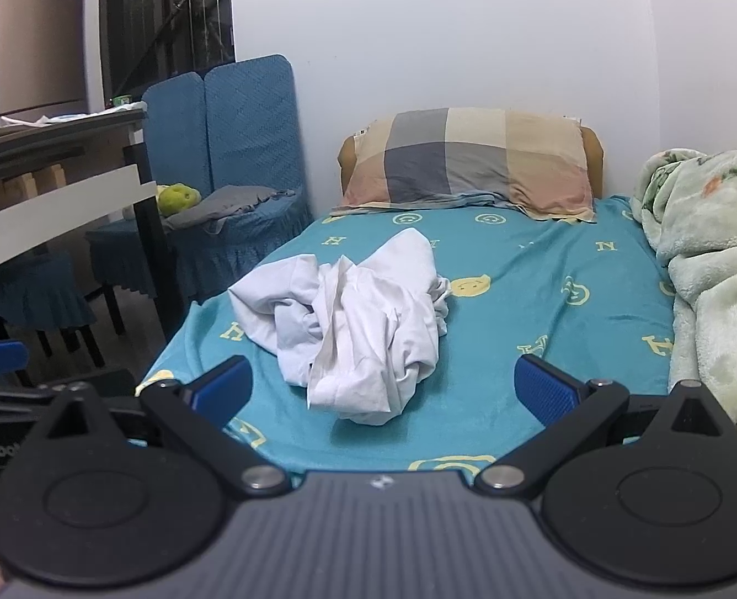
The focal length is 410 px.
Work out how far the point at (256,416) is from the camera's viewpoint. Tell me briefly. I'd estimate 412mm.
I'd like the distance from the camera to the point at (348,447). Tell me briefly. I'd say 362mm.
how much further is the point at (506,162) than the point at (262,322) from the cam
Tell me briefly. The point at (506,162) is farther by 511mm.
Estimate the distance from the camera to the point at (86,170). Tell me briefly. Approximately 765mm.
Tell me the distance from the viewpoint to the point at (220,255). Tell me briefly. 1194mm.
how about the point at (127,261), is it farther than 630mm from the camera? Yes.
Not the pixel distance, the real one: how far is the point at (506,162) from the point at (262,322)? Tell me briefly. Estimated: 835mm.
